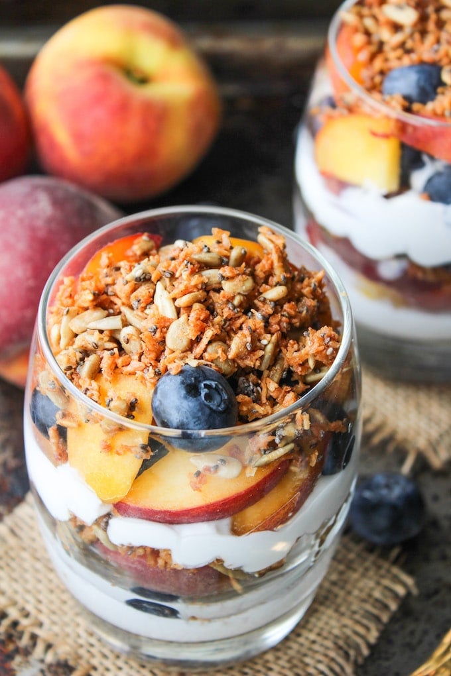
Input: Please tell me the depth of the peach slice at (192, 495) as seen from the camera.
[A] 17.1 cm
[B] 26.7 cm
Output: B
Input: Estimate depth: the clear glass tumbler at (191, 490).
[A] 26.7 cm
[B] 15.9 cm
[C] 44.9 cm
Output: A
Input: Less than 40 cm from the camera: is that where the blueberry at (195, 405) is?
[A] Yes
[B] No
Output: A
